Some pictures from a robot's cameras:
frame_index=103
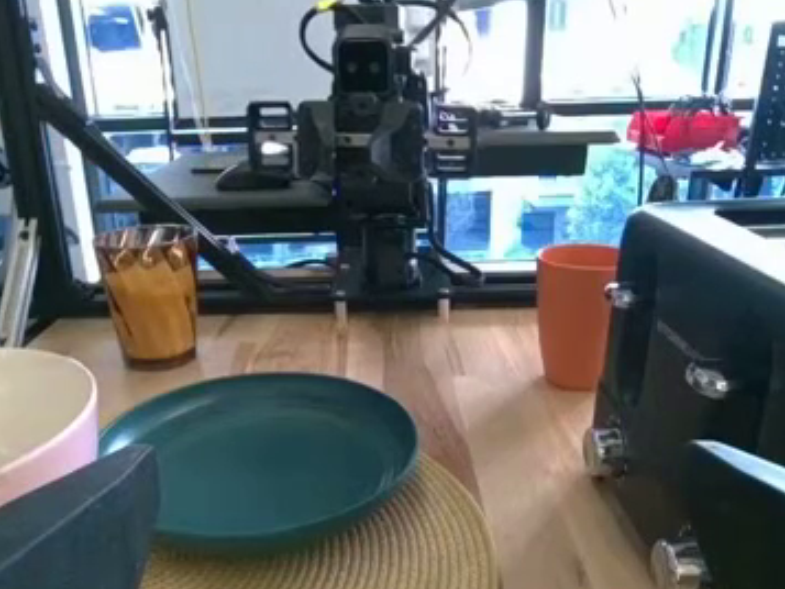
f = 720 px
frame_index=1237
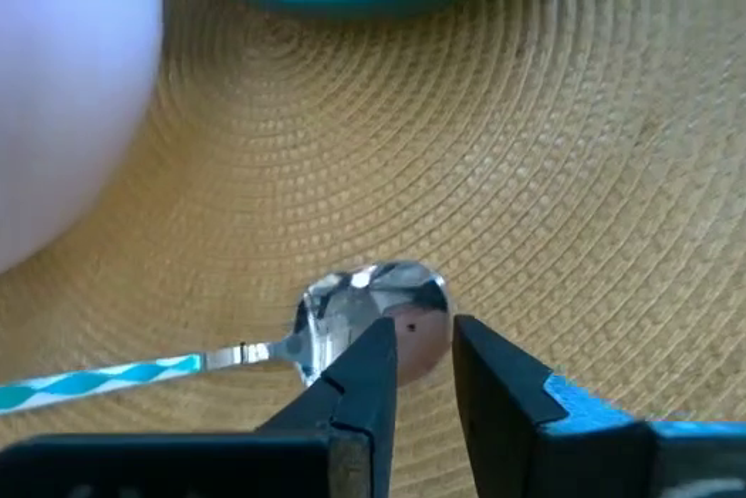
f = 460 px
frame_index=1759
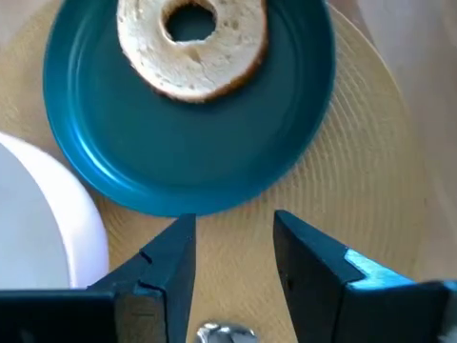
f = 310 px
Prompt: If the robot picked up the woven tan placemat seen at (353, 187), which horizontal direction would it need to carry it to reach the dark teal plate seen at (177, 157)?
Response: Left.

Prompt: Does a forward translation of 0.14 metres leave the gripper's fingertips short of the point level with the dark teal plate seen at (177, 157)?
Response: No.

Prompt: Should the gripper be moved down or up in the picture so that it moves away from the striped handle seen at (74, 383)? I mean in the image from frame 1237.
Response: Up.

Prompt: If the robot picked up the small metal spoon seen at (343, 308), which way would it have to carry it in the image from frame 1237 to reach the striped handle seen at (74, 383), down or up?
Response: Down.

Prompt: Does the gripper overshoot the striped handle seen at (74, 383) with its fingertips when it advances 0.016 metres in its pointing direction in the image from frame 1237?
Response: No.

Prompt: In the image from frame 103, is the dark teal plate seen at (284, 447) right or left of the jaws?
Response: Left.

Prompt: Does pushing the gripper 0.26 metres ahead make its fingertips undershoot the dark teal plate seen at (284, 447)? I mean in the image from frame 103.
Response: Yes.

